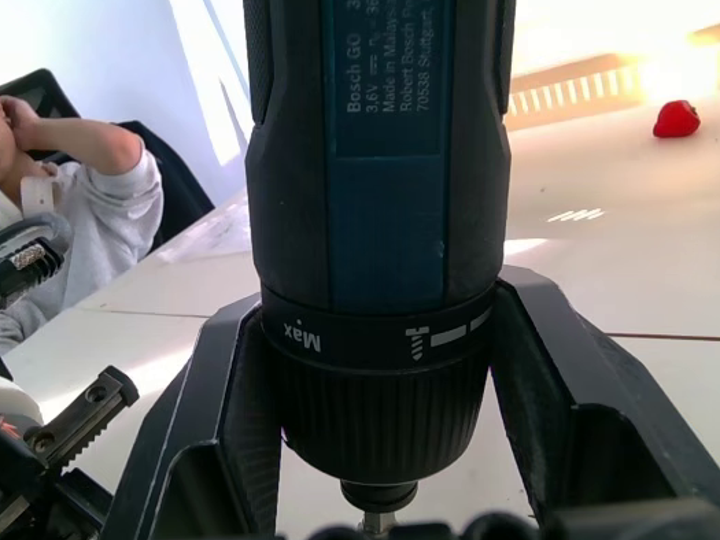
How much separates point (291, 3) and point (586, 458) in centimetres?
6.3

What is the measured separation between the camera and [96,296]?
2.291 feet

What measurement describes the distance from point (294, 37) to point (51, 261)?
5.25 inches

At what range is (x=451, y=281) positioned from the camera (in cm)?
7.1

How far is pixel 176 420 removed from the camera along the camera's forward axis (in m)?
0.064

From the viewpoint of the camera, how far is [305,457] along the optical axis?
3.58 inches

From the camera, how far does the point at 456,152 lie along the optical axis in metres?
0.065

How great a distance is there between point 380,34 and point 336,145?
0.044ft

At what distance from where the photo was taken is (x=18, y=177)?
0.855 meters

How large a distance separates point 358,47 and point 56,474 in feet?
0.470

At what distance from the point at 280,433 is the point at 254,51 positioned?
0.061 metres

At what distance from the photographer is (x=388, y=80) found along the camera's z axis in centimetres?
6.2

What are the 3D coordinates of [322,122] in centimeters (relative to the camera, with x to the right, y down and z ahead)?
(-0.4, -1.7, 6.3)

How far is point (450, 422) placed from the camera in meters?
0.083

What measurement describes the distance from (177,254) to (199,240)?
42 millimetres

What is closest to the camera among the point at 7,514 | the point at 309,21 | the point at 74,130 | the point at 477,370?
the point at 309,21

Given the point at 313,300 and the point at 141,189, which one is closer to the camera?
the point at 313,300

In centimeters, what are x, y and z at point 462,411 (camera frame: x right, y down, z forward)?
(1.6, 2.2, 8.4)

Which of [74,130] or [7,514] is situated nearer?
[7,514]

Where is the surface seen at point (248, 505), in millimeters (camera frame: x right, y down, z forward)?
(-14, 29, 64)

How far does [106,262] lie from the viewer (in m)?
0.925

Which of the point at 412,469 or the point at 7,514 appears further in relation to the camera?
the point at 7,514

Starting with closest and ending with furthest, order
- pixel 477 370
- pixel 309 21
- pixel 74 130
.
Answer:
1. pixel 309 21
2. pixel 477 370
3. pixel 74 130
